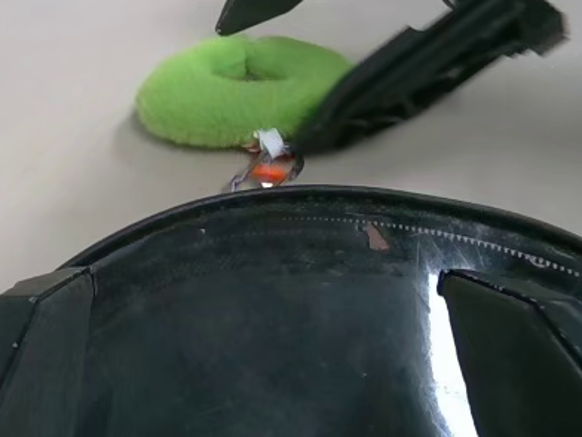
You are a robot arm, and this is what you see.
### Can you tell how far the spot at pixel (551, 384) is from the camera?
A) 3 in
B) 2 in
A

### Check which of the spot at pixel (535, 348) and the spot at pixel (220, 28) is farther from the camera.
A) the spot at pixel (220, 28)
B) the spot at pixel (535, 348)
A

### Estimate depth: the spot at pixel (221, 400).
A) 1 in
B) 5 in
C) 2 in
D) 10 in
B

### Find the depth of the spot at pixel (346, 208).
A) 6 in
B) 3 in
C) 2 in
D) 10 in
A

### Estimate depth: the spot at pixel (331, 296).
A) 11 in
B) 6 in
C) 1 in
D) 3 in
B

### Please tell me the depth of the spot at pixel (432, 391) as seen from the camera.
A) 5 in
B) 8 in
A

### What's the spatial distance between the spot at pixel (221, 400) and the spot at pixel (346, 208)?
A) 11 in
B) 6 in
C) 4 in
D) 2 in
D

